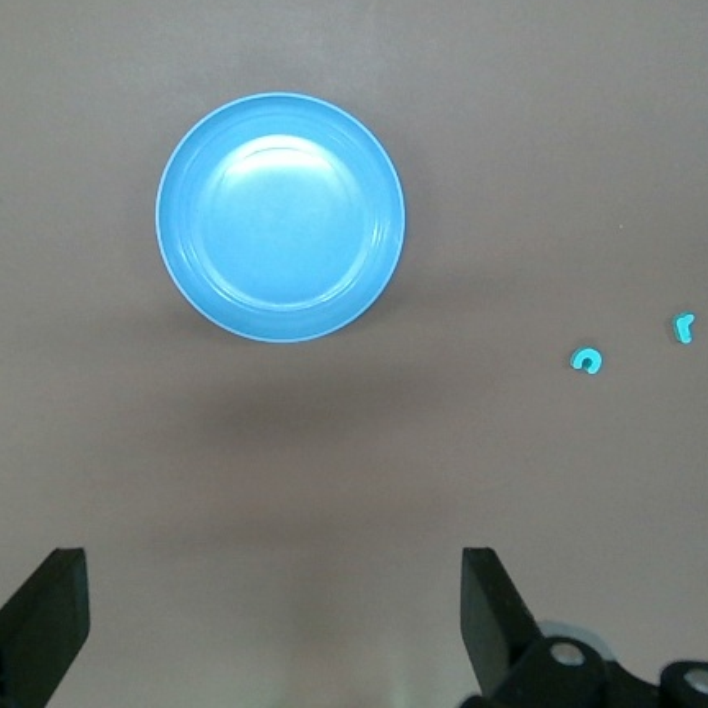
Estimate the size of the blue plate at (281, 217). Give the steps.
Actual span ≈ 19.6 cm
Edge pixels: (280, 94), (280, 341)
Span in pixels = 341 − 94 = 247 px
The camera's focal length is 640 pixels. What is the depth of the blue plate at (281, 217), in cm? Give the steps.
Depth = focal length × actual span ÷ span in pixels = 640 × 19.6 ÷ 247 = 50.8 cm
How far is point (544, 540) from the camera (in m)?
0.604
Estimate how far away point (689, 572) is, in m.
0.617
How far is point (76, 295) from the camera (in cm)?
53.7
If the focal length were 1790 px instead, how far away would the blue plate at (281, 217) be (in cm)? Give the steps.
Depth = focal length × actual span ÷ span in pixels = 1790 × 19.6 ÷ 247 = 142.0 cm
